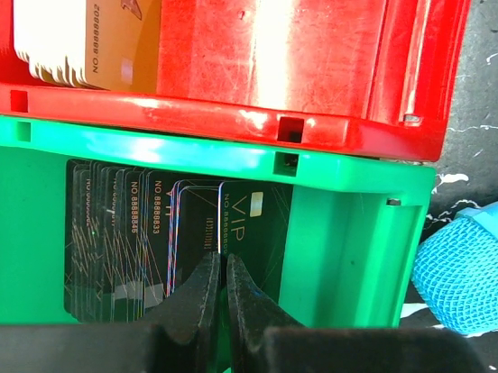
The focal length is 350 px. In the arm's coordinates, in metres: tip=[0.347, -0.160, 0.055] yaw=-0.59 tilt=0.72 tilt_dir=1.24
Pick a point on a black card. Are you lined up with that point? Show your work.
Black card: pixel (255, 207)
Going straight down, the gripper lands at: (241, 239)
Gap right in the image: about 0.011 m
Gap up in the image: about 0.022 m
Image right, in the arm's axes = (cos(yaw), sin(yaw)) = (cos(-0.59), sin(-0.59)) = (0.831, -0.556)
Image up, in the arm's axes = (-sin(yaw), cos(yaw)) = (0.556, 0.831)
Move = gap right * image right + gap up * image up = 0.011 * (0.831, -0.556) + 0.022 * (0.556, 0.831) = (0.021, 0.012) m
Target = tip + move = (0.347, -0.160) + (0.021, 0.012) = (0.368, -0.148) m
Length of the move = sqrt(0.021^2 + 0.012^2) = 0.024 m
Lined up (within 0.02 m)? 0.024 >= 0.02, so no
